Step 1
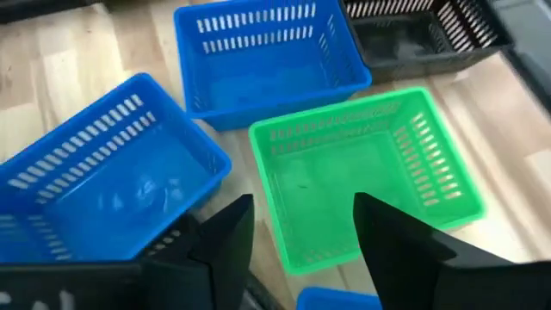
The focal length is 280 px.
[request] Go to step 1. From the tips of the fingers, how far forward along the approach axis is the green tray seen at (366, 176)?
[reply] 0.141 meters
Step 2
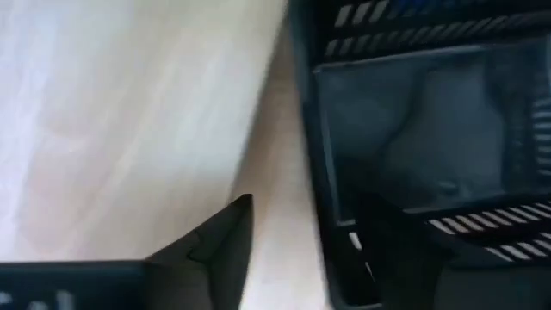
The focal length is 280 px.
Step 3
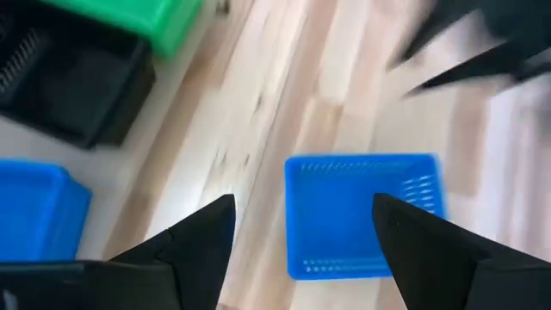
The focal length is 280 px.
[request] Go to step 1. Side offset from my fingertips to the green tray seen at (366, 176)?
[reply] 0.071 meters right
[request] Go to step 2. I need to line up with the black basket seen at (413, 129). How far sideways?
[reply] 0.054 meters right
